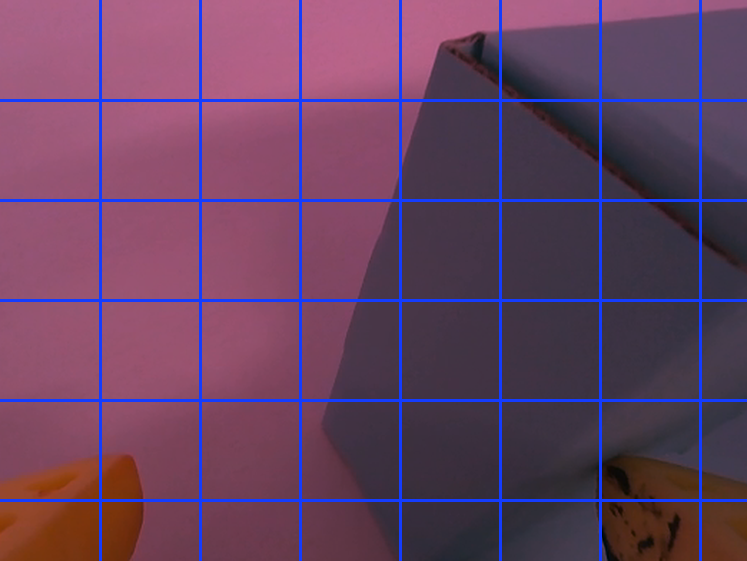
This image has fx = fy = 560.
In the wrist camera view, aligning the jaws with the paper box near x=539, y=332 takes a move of 1.9 cm right and 3.7 cm up.
